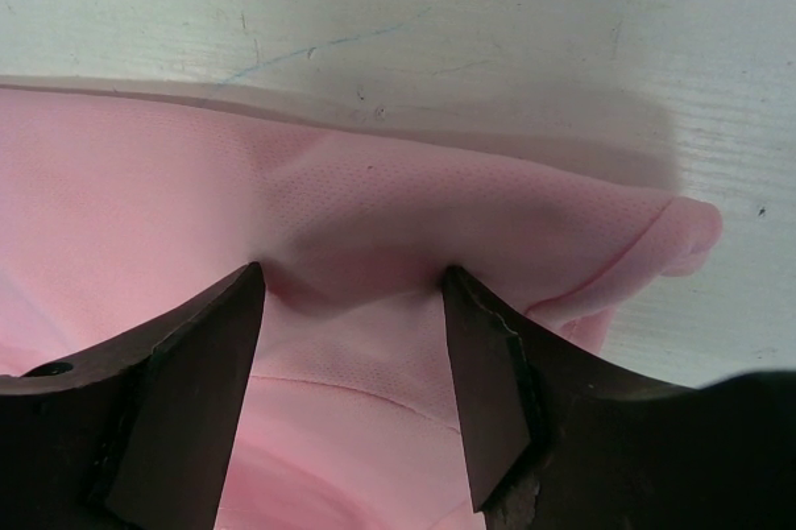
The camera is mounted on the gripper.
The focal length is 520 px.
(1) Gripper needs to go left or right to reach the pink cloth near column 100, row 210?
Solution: left
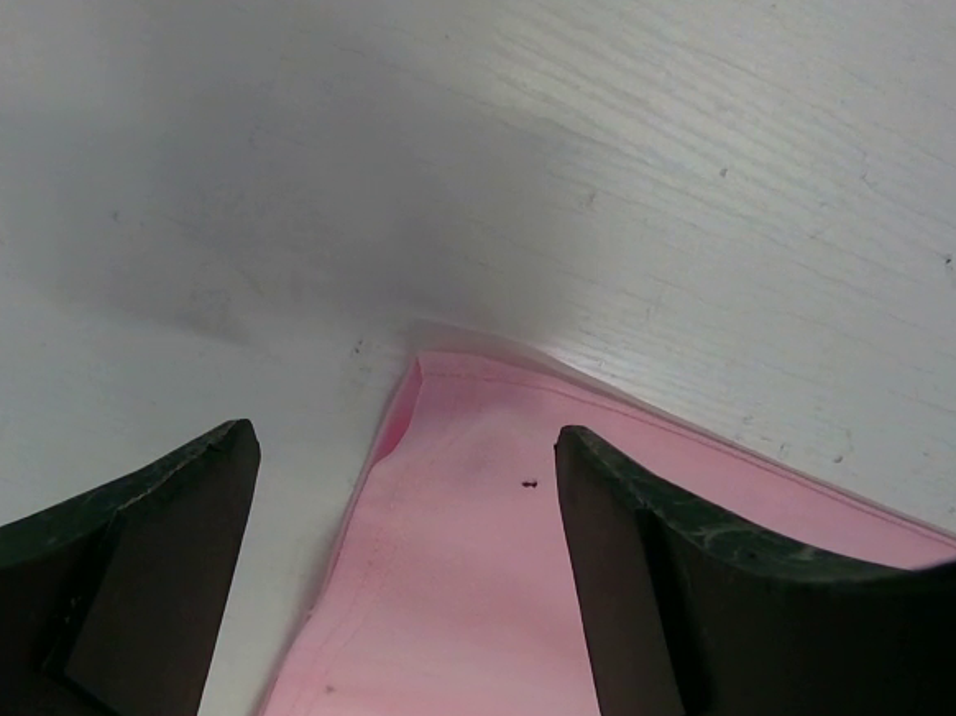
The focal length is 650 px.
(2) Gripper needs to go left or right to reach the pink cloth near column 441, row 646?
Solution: right
